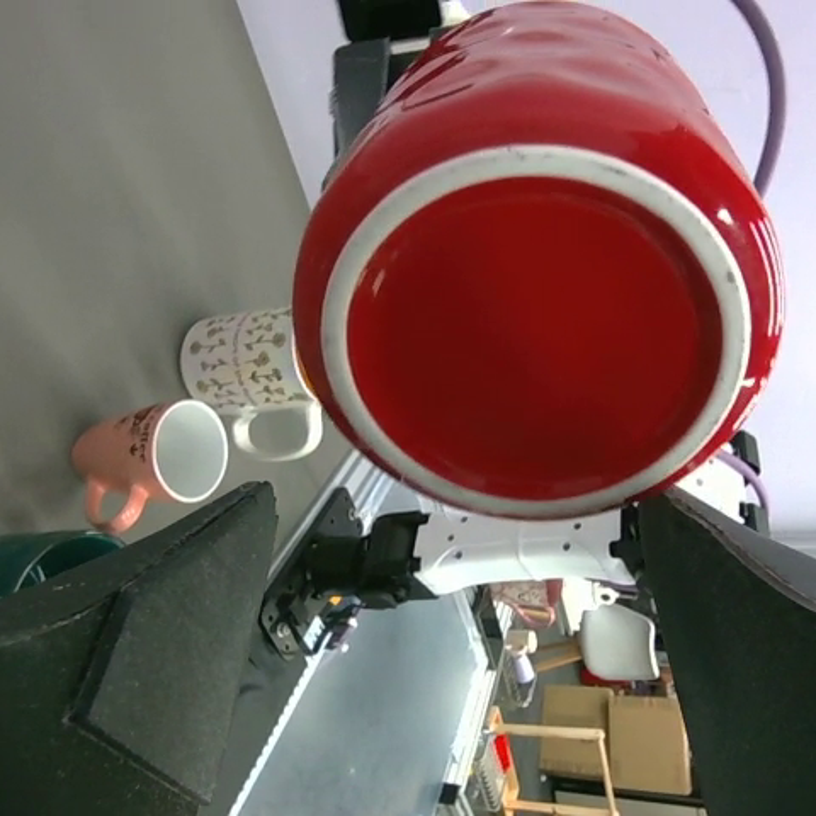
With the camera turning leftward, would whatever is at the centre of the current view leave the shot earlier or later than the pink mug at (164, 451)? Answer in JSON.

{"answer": "earlier"}

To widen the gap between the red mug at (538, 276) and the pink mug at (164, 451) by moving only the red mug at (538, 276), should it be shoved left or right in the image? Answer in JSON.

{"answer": "right"}

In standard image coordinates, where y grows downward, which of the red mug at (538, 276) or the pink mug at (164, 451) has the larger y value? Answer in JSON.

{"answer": "the pink mug"}

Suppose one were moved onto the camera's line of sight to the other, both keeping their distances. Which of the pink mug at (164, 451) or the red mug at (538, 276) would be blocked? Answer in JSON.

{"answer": "the pink mug"}

